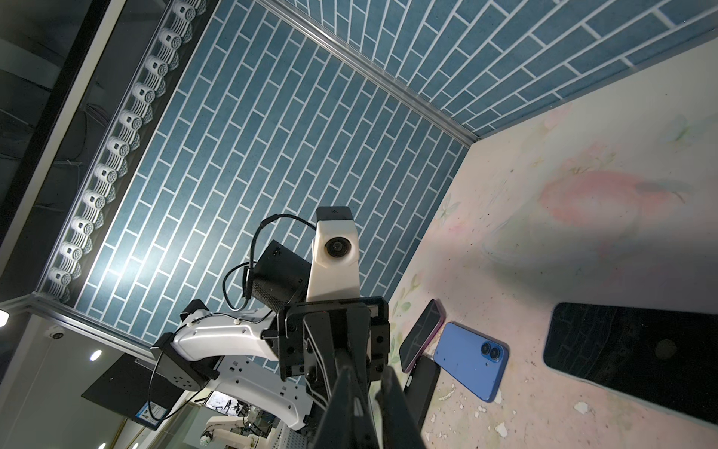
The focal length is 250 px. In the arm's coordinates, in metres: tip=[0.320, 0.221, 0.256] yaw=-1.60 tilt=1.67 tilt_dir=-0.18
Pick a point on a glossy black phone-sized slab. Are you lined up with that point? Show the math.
Glossy black phone-sized slab: pixel (629, 357)
Spot straight below the gripper: below the image
Gap right in the image ≈ 0.052 m
Gap up in the image ≈ 0.104 m
Image right, in the arm's axes = (cos(yaw), sin(yaw)) = (cos(-1.60), sin(-1.60)) = (-0.029, -1.000)
Image up, in the arm's axes = (-sin(yaw), cos(yaw)) = (1.000, -0.029)
Move = gap right × image right + gap up × image up = 0.052 × (-0.029, -1.000) + 0.104 × (1.000, -0.029) = (0.102, -0.055) m
New position = tip + move = (0.320, 0.221) + (0.102, -0.055) = (0.422, 0.166) m
Distance to move = √(0.102² + (-0.055)²) = 0.116 m
Lined up (within 0.02 m)? 0.116 ≥ 0.02, so no
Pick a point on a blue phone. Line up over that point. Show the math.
Blue phone: pixel (470, 362)
Spot straight below the gripper: below the image
Gap right in the image ≈ -0.087 m
Gap up in the image ≈ 0.234 m
Image right, in the arm's axes = (cos(yaw), sin(yaw)) = (cos(-1.60), sin(-1.60)) = (-0.029, -1.000)
Image up, in the arm's axes = (-sin(yaw), cos(yaw)) = (1.000, -0.029)
Move = gap right × image right + gap up × image up = -0.087 × (-0.029, -1.000) + 0.234 × (1.000, -0.029) = (0.237, 0.080) m
New position = tip + move = (0.320, 0.221) + (0.237, 0.080) = (0.557, 0.301) m
Distance to move = √(0.237² + 0.080²) = 0.250 m
Lined up to begin with (within 0.02 m)? 0.250 ≥ 0.02, so no
